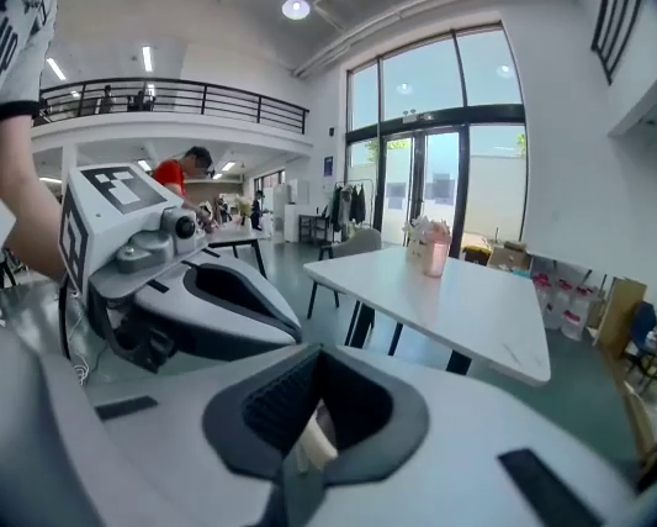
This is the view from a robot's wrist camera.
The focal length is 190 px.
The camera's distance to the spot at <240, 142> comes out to 11 feet.
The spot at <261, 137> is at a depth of 12 feet.
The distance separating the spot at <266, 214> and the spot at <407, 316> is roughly 18 feet.
